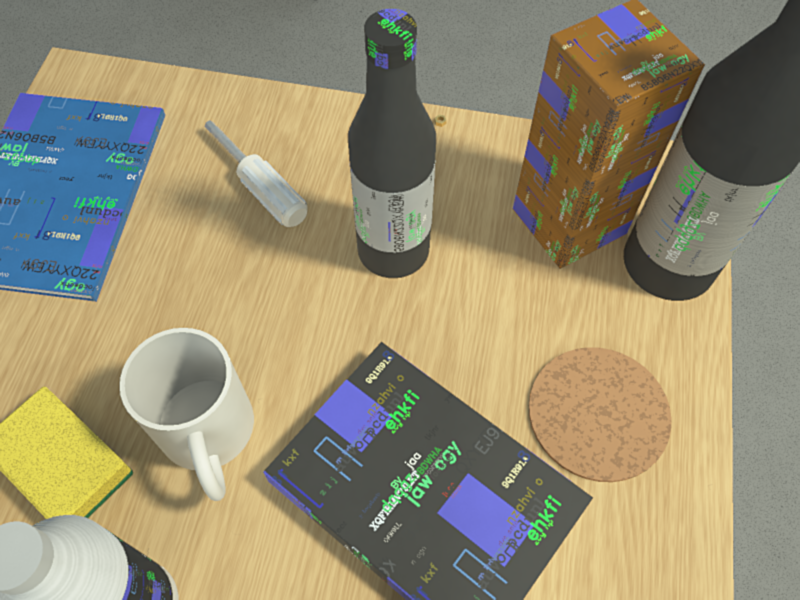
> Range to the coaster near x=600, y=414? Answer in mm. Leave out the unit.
566
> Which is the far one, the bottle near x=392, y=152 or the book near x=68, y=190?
book
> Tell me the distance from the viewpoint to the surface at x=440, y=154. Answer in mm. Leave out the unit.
687
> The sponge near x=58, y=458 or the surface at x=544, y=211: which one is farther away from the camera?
surface at x=544, y=211
